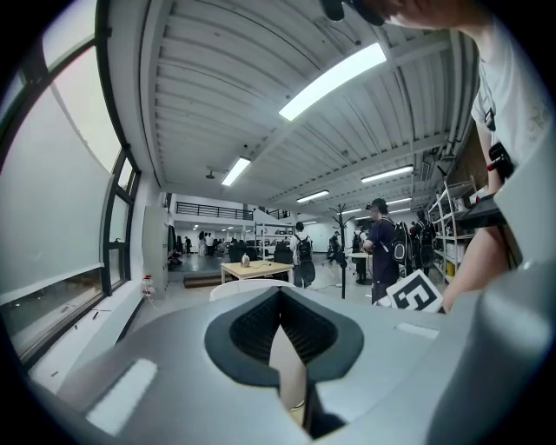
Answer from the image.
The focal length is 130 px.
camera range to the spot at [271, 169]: 3.02 m
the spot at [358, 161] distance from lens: 2.55 m
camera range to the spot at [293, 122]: 1.54 m
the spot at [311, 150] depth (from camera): 2.34 m
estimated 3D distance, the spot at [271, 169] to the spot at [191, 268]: 3.82 m
